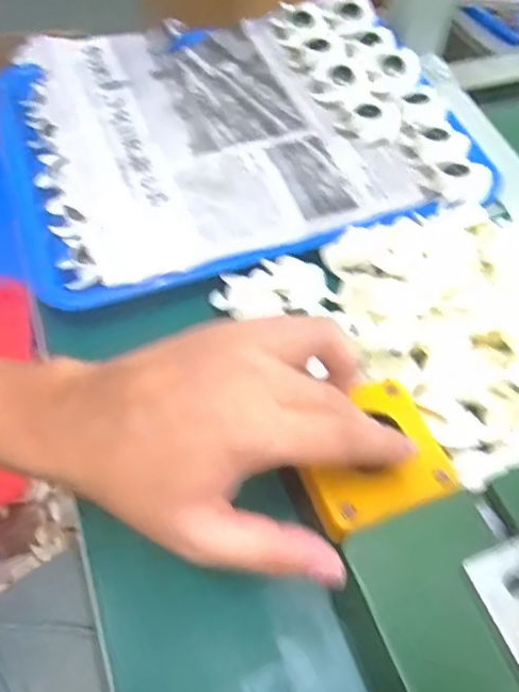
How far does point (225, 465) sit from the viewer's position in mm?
264

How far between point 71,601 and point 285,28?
1.613 ft

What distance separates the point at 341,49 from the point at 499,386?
0.32 m

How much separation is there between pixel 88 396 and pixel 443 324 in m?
0.21

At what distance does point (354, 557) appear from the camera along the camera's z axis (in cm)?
30.0

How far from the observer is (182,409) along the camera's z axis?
0.26 m

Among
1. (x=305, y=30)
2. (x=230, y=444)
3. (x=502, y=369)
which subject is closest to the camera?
(x=230, y=444)

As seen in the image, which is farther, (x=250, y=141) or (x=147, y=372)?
(x=250, y=141)

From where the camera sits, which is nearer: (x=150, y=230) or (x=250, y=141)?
(x=150, y=230)

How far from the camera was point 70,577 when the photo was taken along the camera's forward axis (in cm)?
51.7

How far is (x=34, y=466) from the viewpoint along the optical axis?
27.5cm

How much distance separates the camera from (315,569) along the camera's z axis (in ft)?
0.88

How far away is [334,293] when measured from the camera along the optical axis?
431mm

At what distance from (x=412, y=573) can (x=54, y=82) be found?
452 mm

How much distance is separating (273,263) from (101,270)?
111mm

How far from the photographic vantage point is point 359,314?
41.2 cm

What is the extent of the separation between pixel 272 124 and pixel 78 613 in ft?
1.30

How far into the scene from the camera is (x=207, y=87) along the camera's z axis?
52.2 cm

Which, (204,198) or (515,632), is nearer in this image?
(515,632)

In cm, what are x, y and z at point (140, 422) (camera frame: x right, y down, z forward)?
(-4.8, 3.1, 26.6)

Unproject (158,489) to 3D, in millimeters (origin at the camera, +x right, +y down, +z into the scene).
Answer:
(-41, 57, 265)

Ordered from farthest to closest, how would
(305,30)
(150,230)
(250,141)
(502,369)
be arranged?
(305,30) → (250,141) → (150,230) → (502,369)

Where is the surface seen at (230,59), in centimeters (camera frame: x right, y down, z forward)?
(-2.4, -23.8, 54.1)
